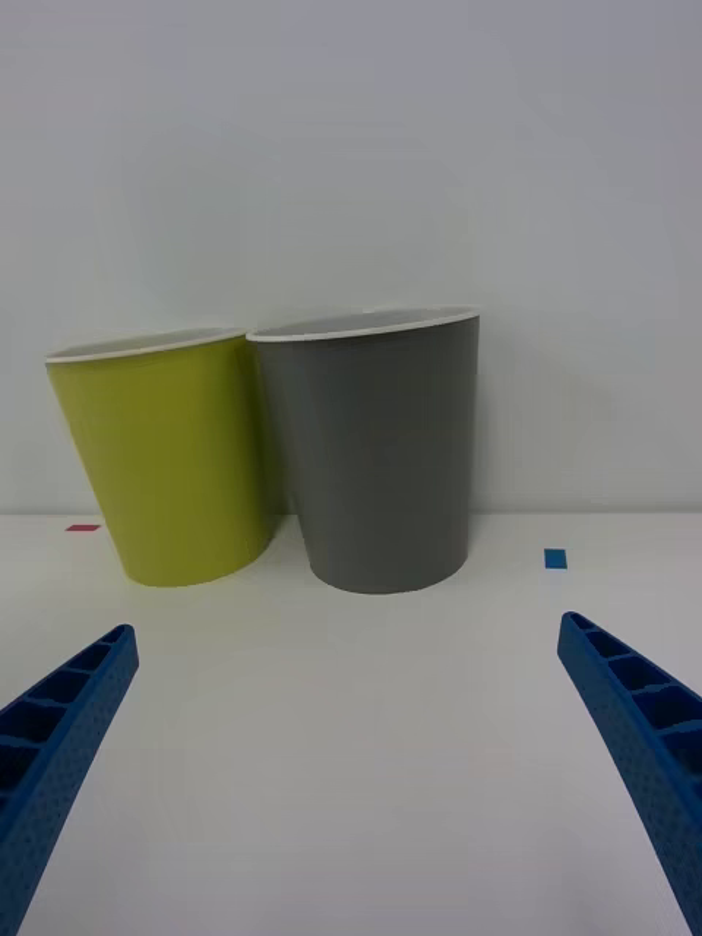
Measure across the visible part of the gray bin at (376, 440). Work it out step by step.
Physical size ≈ 16.1 cm
Edges: (286, 467), (471, 437)
Size in pixels = sqrt((471 - 286)^2 + (467 - 437)^2) = 187 px
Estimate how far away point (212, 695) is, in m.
0.403
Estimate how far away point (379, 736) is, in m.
0.351
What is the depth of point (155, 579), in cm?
55.6
